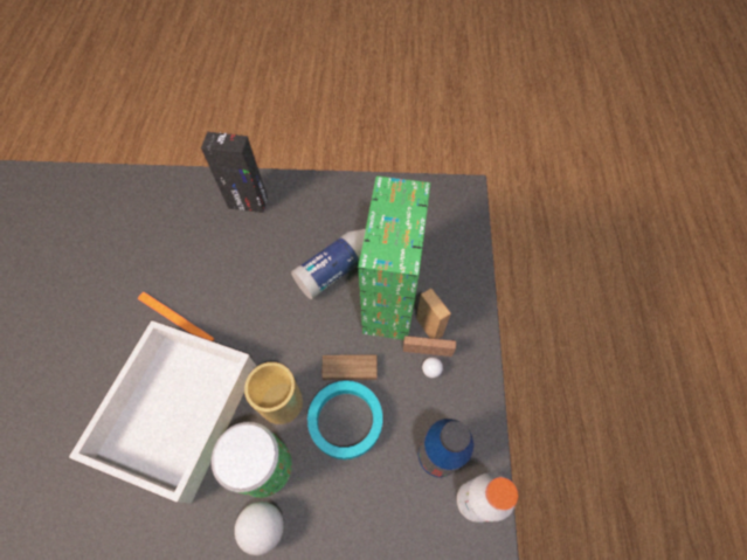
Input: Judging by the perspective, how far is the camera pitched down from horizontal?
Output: 63 degrees
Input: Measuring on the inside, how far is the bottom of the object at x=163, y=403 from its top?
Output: 0.042 m
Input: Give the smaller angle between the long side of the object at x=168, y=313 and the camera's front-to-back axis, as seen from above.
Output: 58 degrees
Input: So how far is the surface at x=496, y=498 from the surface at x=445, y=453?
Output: 0.066 m
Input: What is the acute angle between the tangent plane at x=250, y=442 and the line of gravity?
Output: 90 degrees
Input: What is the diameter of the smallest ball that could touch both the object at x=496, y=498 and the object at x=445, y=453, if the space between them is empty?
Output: 0.019 m
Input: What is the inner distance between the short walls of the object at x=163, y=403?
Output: 0.177 m
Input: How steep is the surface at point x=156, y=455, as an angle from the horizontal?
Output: 0 degrees
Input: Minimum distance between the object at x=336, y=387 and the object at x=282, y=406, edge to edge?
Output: 0.014 m
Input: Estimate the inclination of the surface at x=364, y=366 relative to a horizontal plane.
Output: 0 degrees
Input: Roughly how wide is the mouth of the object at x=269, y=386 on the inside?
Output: 0.054 m
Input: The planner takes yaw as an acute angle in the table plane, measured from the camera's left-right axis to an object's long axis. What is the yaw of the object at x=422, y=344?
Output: 6 degrees
